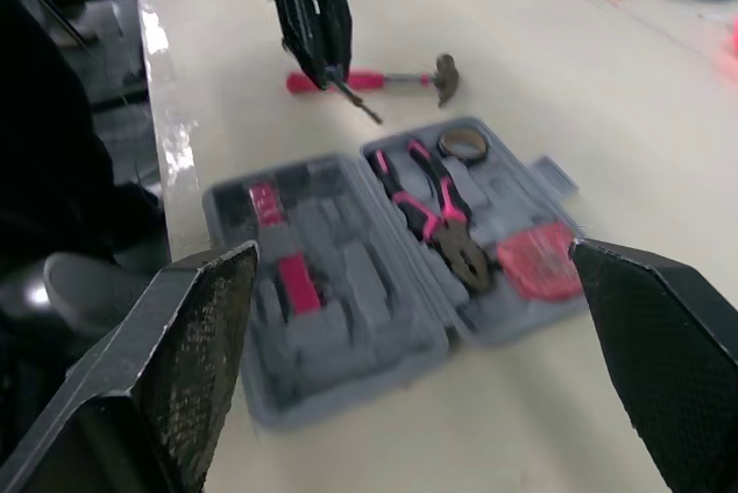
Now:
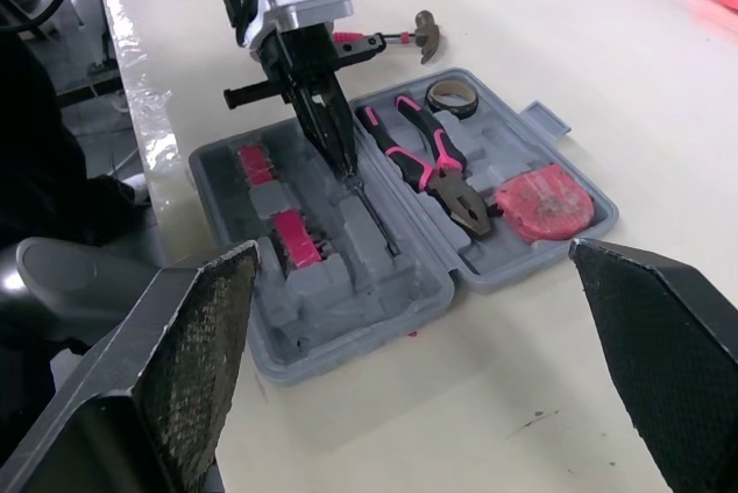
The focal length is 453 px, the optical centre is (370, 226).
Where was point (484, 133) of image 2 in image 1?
[492, 183]
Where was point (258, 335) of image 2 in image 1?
[255, 382]
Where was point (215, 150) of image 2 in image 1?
[229, 189]
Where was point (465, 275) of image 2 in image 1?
[460, 332]
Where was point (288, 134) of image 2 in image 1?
[299, 176]
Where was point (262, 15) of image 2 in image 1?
moved
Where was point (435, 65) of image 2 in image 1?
[451, 111]
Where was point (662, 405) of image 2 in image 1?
on the gripper
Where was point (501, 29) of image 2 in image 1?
[517, 75]
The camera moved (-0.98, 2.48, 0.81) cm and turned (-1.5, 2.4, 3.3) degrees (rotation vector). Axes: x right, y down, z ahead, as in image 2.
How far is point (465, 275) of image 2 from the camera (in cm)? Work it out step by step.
Same point in image 1: (460, 332)
Lens distortion: small
Without the rotation = (460, 332) rotated by (1.5, -2.4, -3.3) degrees = (446, 314)
Shift in y = 314 - 275 = 39 px
Pixels from centre = 314 - 226 = 88 px
Depth = (focal length × move down - pixels from centre × move ahead) / shift = (453 × 2.48 - 88 × 0.81) / 39 = (1123.44 - 71.28) / 39 = 1052.16 / 39 = 27.0 cm
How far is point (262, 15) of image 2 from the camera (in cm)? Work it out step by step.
Same point in image 1: it moved, so can't triangulate
Estimated depth ≈ 28.4 cm
